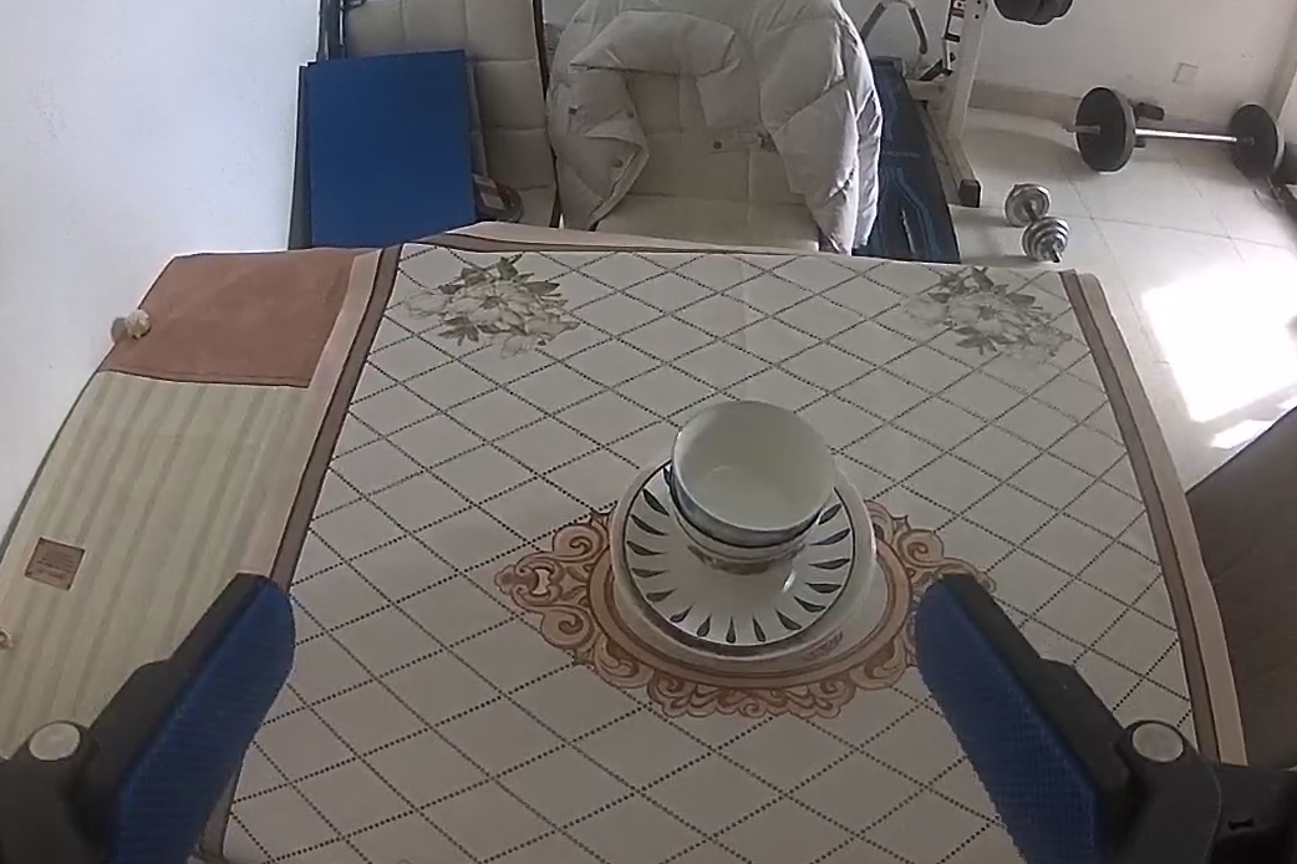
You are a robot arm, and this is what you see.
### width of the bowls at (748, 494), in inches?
My estimate is 4.6 in.

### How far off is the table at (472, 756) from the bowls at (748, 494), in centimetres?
I get 28.4 cm.

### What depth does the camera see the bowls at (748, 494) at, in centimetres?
The camera is 51.9 cm from the bowls at (748, 494).

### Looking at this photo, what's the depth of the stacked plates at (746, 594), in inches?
The camera is 22.1 in from the stacked plates at (746, 594).

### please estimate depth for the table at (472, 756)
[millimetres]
Roughly 510 mm from the viewpoint.

